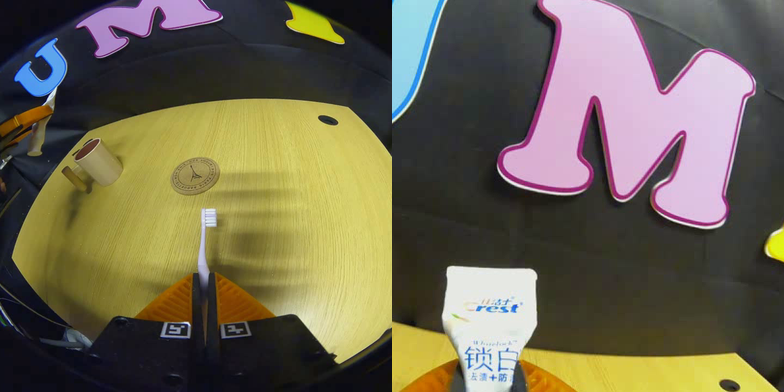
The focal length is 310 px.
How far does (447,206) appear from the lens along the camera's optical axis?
1.140ft

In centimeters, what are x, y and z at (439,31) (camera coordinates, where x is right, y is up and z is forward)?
(-15.3, 22.9, 28.6)

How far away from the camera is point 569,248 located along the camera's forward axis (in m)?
0.400

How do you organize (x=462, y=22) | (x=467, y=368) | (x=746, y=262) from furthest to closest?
(x=746, y=262), (x=462, y=22), (x=467, y=368)

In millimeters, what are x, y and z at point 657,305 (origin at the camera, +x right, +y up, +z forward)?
(122, -192, 468)

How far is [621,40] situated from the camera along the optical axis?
341mm

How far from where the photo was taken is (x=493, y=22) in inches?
11.94

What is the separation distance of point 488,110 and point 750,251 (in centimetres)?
47.6

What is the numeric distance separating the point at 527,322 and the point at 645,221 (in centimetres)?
31.1

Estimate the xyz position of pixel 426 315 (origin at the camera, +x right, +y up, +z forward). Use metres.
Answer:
(-0.234, -0.205, 0.382)

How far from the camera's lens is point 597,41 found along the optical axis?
0.336m

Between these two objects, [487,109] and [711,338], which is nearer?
[487,109]

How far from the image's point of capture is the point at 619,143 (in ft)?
1.224

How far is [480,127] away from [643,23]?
0.266 metres

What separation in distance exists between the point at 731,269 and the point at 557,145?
0.372 m

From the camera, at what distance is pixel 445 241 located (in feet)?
1.175

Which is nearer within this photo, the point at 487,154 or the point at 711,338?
the point at 487,154

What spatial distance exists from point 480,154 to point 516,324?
0.886 feet

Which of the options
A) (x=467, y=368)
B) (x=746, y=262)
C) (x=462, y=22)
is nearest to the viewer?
(x=467, y=368)

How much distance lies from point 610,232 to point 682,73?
26.0 cm

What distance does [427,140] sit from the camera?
0.320m

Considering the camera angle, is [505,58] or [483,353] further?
[505,58]

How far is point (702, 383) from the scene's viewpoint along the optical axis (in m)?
0.465
